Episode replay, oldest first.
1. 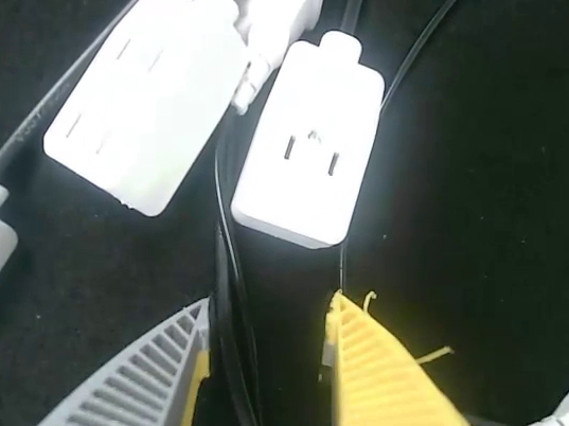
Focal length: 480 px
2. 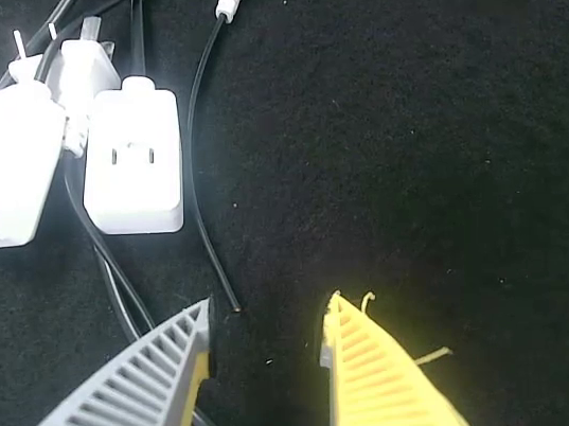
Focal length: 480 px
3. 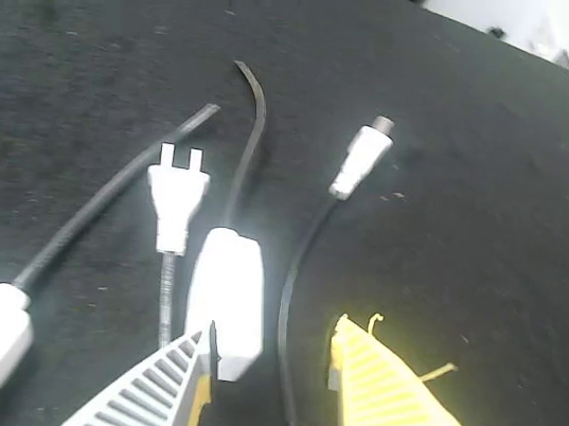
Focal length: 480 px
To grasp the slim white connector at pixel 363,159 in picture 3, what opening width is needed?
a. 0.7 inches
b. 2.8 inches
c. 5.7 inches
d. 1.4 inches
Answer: a
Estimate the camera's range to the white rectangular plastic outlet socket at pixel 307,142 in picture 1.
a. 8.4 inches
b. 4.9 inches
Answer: b
